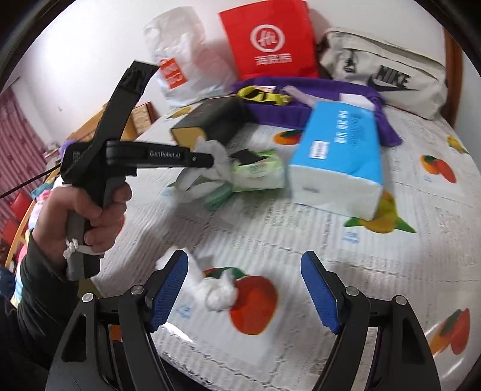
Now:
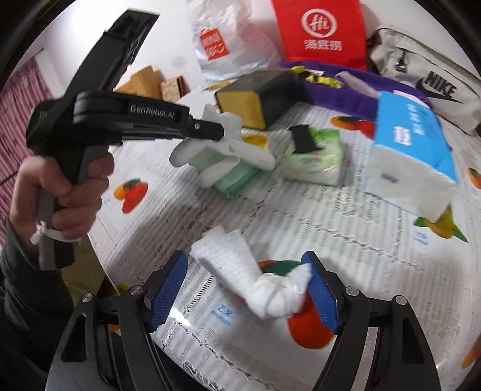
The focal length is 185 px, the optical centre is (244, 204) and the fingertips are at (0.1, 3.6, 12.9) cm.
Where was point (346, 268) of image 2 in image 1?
[273, 270]
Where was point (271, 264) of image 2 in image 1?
[214, 271]
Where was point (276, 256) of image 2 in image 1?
[217, 265]
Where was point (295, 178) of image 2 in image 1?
[233, 200]
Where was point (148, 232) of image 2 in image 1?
[129, 254]
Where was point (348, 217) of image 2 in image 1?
[276, 227]
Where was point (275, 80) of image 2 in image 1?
[220, 110]
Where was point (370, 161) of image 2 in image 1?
[291, 178]
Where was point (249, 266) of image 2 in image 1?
[195, 274]
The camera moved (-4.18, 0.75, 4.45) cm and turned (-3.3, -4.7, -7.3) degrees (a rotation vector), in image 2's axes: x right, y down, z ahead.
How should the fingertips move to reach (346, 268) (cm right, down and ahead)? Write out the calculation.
In image 1: (273, 270)
Lens distortion: too large to triangulate
Estimated depth ≈ 11.3 cm
Right of the camera ≈ 7.3 cm
Down from the camera ≈ 4.6 cm
From the fingertips = (right, down, depth) - fingertips = (7.3, 4.6, 11.3) - (0.1, 3.6, 12.9) = (7.2, 1.0, -1.6) cm
Would the fingertips close on that exact spot? no
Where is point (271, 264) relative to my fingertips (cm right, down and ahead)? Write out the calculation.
In image 1: (214, 271)
Lens distortion: too large to triangulate
Estimated depth ≈ 13.0 cm
Right of the camera ≈ 2.0 cm
Down from the camera ≈ 4.4 cm
From the fingertips = (right, down, depth) - fingertips = (2.0, 4.4, 13.0) - (0.1, 3.6, 12.9) = (1.9, 0.8, 0.1) cm
Would the fingertips close on that exact spot? yes
